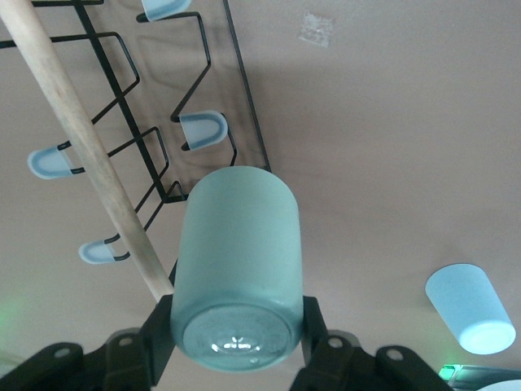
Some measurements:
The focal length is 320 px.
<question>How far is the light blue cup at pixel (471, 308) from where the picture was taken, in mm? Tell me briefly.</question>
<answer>The z-distance from the camera to the light blue cup at pixel (471, 308) is 350 millimetres.</answer>
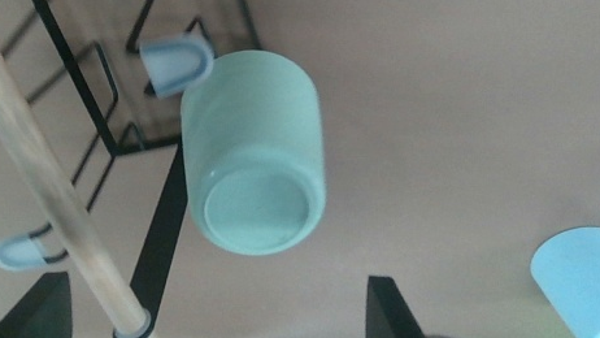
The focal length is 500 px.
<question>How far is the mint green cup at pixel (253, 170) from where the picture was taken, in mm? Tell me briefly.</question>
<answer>The z-distance from the camera to the mint green cup at pixel (253, 170) is 208 millimetres.</answer>
